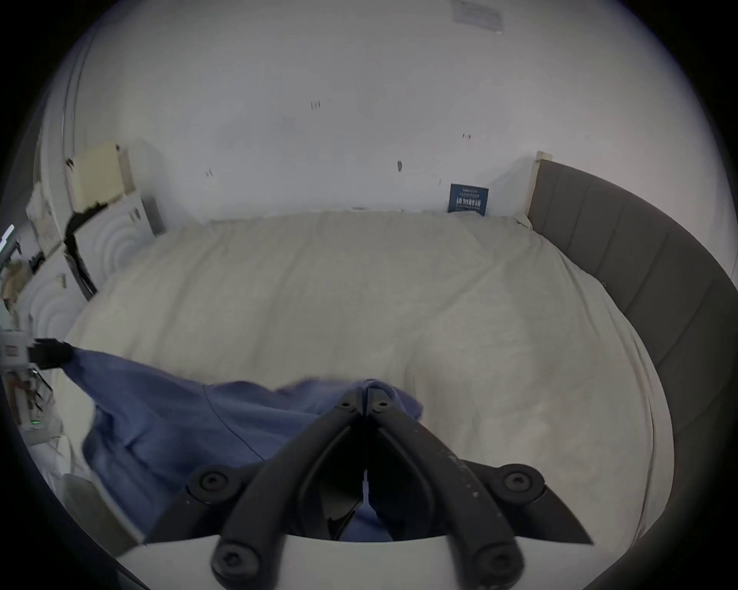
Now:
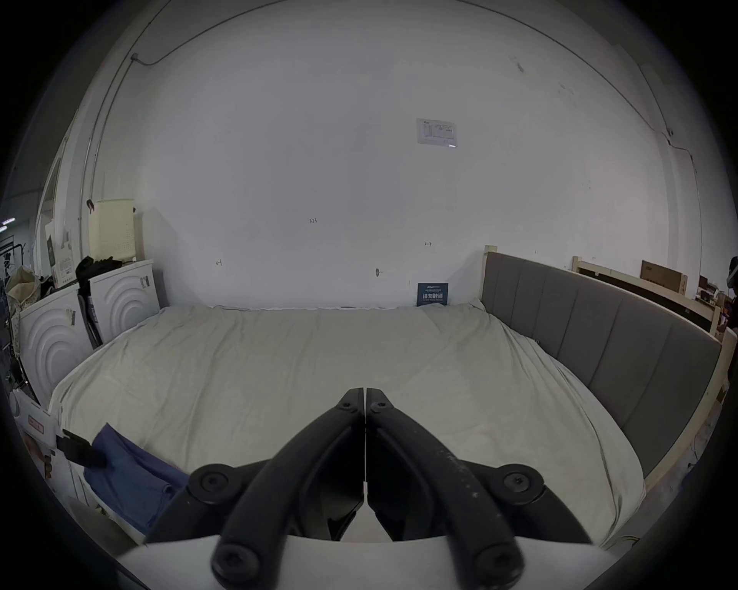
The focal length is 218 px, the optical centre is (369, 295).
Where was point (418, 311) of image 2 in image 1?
[450, 218]
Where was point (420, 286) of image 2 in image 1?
[453, 187]
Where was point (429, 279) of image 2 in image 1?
[465, 181]
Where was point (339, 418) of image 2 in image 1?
on the gripper
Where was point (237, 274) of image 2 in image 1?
[229, 181]
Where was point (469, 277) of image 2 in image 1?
[513, 186]
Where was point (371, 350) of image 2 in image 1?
[387, 262]
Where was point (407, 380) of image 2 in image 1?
[439, 313]
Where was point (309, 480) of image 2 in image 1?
on the gripper
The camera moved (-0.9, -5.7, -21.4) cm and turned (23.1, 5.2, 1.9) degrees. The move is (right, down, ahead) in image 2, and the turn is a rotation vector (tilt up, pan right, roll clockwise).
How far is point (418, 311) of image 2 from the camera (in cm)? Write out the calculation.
Same point in image 1: (450, 218)
Lens distortion: too large to triangulate
Depth ≈ 107.3 cm
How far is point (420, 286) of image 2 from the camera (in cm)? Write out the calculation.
Same point in image 1: (453, 187)
Lens distortion: too large to triangulate
Depth ≈ 119.5 cm
